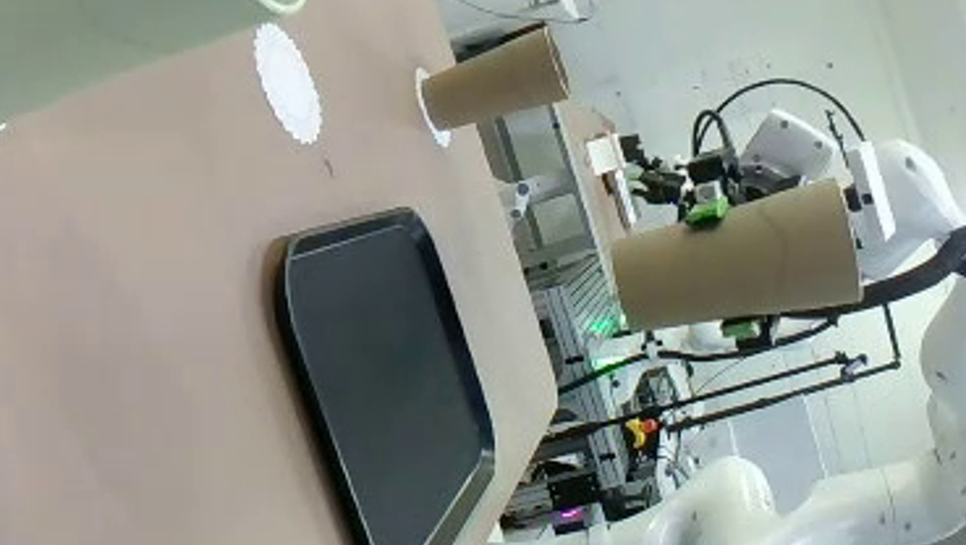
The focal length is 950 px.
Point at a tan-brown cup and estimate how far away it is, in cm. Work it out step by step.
Location: (784, 250)
Opposite edges: (617, 282), (851, 239)
Size in the image = sqrt((851 - 617)^2 + (282 - 239)^2) = 238 px
True size: about 16.2 cm
Distance = focal length * true size / size in the image = 950 * 16.2 / 238 = 64.7 cm
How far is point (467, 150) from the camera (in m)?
1.32
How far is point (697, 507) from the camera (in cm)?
114.7
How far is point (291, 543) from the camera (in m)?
0.53
